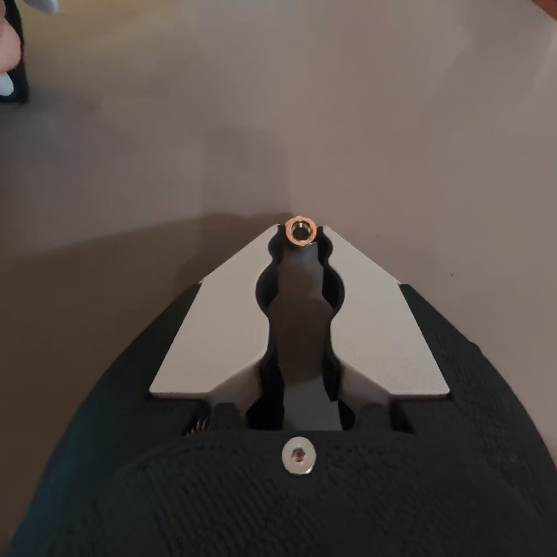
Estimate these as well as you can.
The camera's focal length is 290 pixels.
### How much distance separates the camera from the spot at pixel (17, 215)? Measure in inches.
6.4

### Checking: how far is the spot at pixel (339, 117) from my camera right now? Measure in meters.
0.170

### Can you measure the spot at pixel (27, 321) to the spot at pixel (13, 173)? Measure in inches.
3.3

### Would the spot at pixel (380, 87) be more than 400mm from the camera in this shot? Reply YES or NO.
NO.

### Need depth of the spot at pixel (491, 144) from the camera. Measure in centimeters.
16.1

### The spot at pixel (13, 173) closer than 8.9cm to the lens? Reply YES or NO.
NO.

